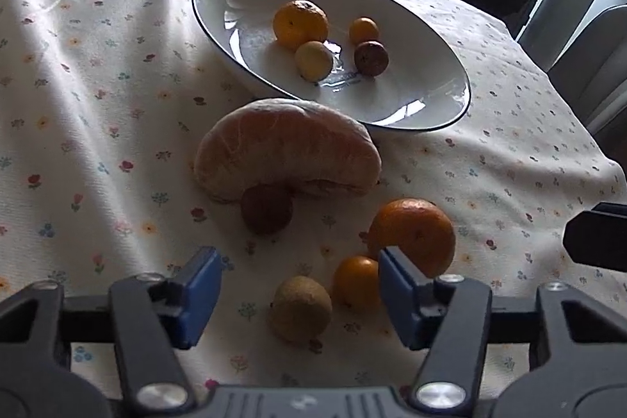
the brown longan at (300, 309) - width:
2.5 centimeters
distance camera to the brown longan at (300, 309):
18.5 centimeters
